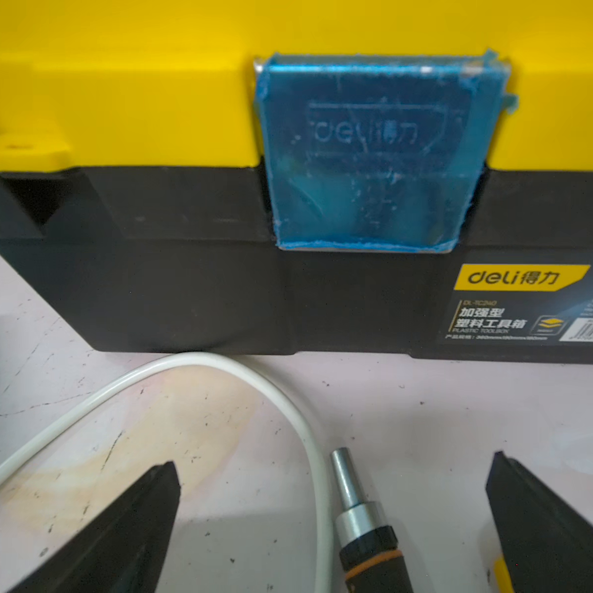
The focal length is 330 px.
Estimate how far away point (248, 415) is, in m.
0.189
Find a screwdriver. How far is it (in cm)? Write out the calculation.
Position in the image: (371, 557)
Edges: (336, 531), (385, 517)
Apparent size = sqrt((385 - 336)^2 + (531 - 517)^2) = 51 px
True size: about 2.2 cm
Depth = focal length * true size / apparent size = 330 * 2.2 / 51 = 14.2 cm
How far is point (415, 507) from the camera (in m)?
0.158
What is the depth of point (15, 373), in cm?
20.5
